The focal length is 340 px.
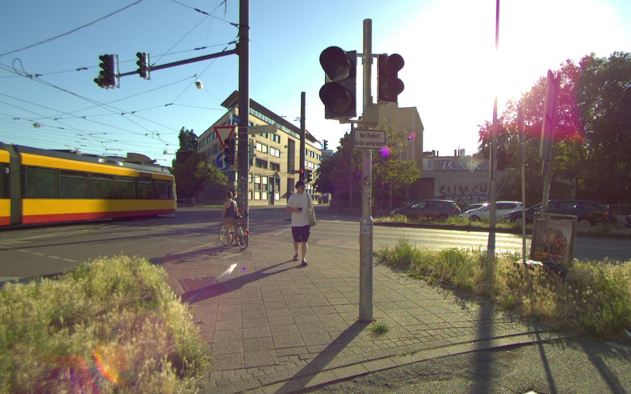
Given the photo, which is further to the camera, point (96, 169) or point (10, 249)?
point (96, 169)

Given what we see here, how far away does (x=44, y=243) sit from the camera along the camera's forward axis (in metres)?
9.77

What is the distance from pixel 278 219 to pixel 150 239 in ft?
28.8

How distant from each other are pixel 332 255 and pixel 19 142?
13.9 metres

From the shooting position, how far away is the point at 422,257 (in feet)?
24.1

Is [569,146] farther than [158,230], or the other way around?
[569,146]

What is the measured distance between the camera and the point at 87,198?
1716cm

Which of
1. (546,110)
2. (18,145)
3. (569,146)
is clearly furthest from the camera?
(569,146)

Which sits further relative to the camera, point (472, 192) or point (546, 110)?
point (472, 192)

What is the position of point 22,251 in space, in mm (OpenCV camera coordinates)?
(-6917, 1239, 8320)

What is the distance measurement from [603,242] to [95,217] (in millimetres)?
23704

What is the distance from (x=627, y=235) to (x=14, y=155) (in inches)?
930

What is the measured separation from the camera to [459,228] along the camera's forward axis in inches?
594

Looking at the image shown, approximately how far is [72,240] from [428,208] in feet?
55.1

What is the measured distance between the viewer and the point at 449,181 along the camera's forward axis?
4195 centimetres

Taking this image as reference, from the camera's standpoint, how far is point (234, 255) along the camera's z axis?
8.34 meters

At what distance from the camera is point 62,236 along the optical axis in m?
11.3

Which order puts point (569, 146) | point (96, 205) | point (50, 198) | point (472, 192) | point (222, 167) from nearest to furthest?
point (222, 167)
point (50, 198)
point (96, 205)
point (472, 192)
point (569, 146)

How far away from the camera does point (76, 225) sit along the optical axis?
14884 millimetres

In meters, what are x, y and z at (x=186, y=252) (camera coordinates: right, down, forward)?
(-3.23, 1.33, 8.71)

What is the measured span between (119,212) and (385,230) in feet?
48.4

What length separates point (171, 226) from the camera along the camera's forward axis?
14834 millimetres

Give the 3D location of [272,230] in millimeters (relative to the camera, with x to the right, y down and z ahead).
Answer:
(-1748, 1310, 14131)
